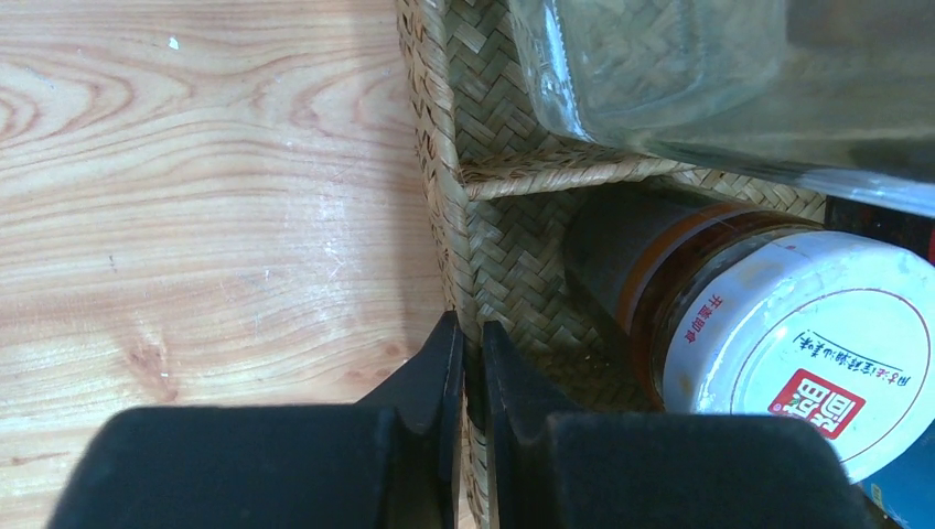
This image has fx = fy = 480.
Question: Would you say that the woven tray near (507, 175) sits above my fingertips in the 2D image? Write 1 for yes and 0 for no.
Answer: 1

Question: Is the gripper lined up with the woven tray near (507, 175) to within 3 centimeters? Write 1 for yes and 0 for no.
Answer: 0

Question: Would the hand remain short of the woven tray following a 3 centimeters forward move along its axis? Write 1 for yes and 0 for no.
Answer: 0

